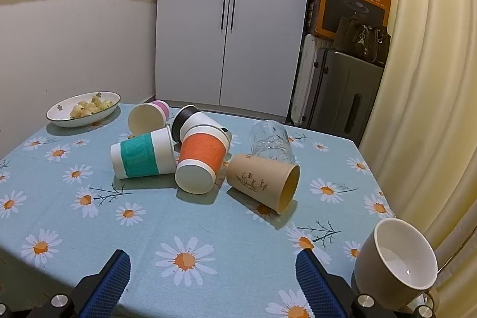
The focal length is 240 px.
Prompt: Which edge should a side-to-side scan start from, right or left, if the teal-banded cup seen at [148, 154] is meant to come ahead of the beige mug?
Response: left

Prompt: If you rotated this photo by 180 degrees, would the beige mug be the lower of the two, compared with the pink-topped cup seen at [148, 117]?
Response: no

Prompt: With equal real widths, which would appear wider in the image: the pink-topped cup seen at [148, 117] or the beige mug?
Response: the beige mug

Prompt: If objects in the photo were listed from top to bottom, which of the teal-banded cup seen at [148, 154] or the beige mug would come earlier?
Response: the teal-banded cup

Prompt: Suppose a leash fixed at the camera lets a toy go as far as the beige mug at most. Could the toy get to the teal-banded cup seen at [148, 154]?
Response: no

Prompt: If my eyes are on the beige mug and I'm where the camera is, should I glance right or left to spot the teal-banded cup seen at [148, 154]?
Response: left

